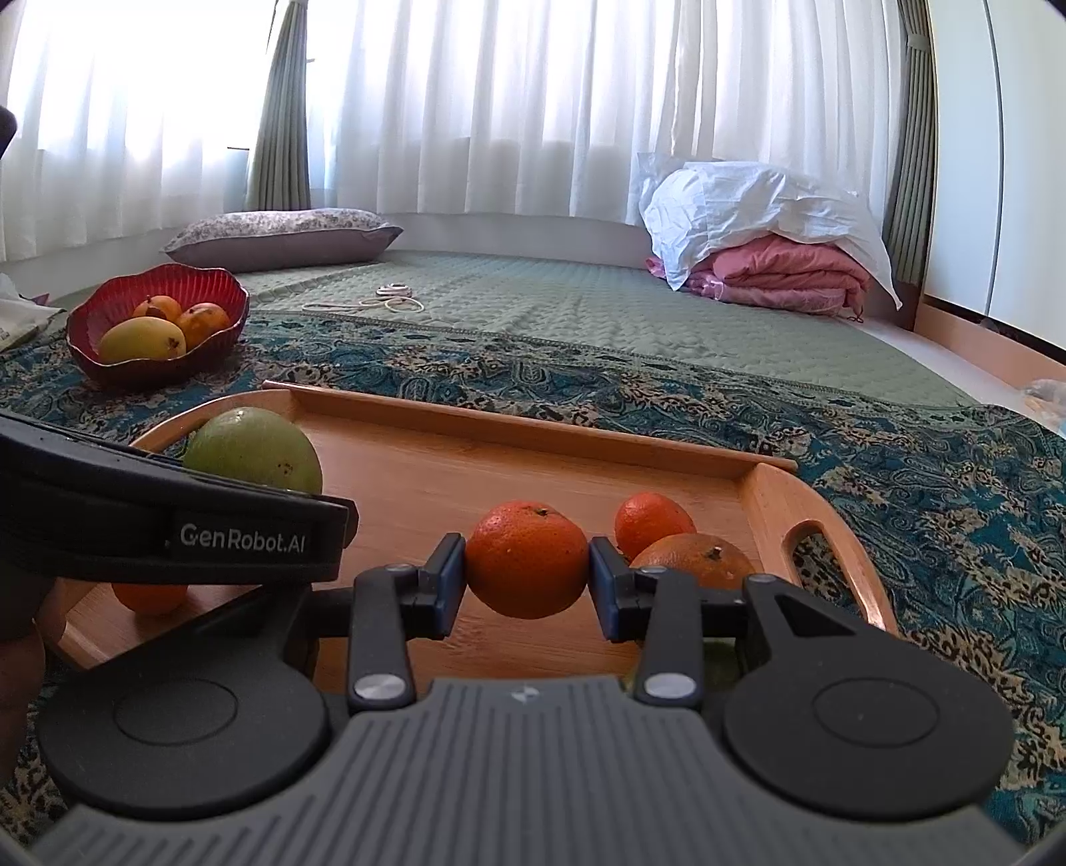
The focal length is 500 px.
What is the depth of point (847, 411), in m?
0.471
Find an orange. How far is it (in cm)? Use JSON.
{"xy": [527, 557], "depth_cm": 12.5}
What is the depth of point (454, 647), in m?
0.168
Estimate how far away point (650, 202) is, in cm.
138.7
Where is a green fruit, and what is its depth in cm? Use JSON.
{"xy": [246, 443], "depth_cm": 15.1}
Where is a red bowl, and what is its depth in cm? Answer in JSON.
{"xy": [116, 299], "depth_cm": 41.4}
